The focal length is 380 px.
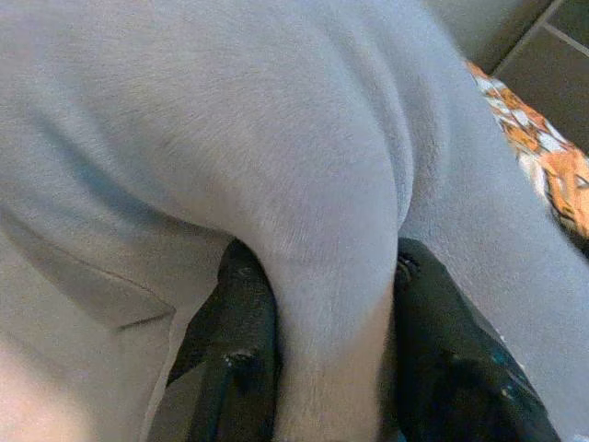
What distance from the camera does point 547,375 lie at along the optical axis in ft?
0.30

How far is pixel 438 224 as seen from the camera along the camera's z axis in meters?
0.10

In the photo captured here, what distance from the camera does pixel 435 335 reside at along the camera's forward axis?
63 millimetres

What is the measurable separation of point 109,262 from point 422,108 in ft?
0.30

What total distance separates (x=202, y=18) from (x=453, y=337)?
0.07 metres

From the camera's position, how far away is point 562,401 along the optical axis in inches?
3.50

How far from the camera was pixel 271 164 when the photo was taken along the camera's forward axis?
0.220 ft

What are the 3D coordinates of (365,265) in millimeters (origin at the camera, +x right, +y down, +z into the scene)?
(12, 8, 70)

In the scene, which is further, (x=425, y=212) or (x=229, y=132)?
(x=425, y=212)

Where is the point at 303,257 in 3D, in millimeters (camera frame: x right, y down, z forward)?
(1, 6, 68)

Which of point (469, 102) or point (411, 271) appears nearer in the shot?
point (411, 271)

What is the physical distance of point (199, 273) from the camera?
105 millimetres

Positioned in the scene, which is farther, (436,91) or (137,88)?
(436,91)

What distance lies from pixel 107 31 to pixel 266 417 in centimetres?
7.7

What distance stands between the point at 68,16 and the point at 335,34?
0.05 metres

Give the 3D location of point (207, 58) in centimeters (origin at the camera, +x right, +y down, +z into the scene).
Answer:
(-1.7, -3.2, 7.1)

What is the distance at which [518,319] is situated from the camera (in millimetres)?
96

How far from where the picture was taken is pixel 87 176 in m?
0.09

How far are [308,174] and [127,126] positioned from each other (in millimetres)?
38

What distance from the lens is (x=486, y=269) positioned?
9.8 centimetres

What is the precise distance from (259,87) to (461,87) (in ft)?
0.20
